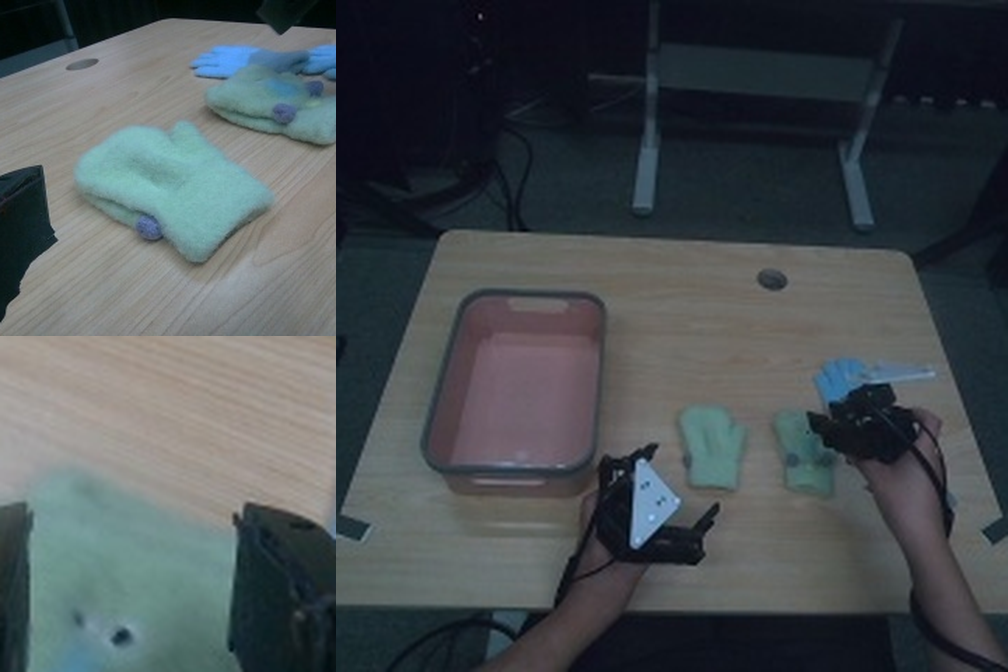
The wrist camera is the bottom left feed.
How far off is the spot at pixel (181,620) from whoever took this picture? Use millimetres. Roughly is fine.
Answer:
179 mm
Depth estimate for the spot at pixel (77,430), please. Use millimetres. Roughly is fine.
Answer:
203 mm
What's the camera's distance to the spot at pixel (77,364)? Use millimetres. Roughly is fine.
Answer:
215 mm
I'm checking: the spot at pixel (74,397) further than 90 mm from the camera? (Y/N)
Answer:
Y
